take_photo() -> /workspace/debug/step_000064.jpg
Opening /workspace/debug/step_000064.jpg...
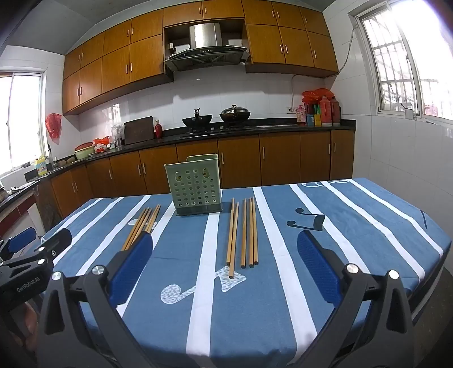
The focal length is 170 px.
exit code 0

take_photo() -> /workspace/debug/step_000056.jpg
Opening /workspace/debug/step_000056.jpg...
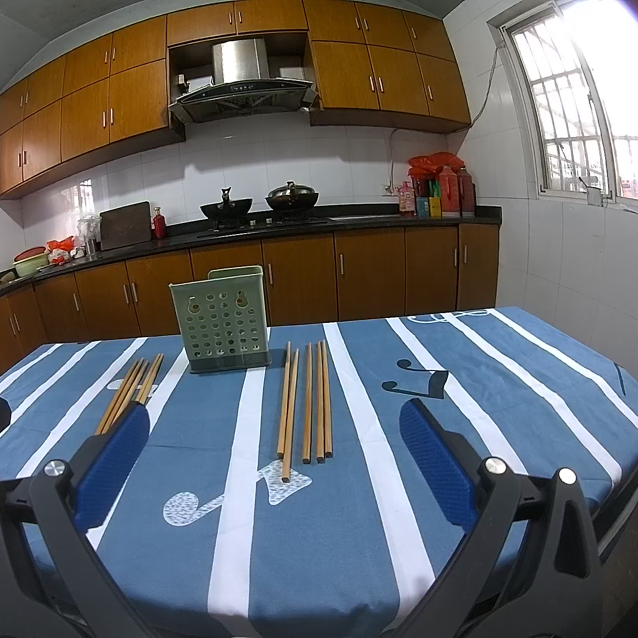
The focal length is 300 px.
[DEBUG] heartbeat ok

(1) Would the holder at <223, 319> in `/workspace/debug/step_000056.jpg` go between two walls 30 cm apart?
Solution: yes
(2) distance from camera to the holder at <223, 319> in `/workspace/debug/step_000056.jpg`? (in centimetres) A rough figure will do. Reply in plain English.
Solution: By my estimate, the holder at <223, 319> in `/workspace/debug/step_000056.jpg` is 43 cm from the camera.
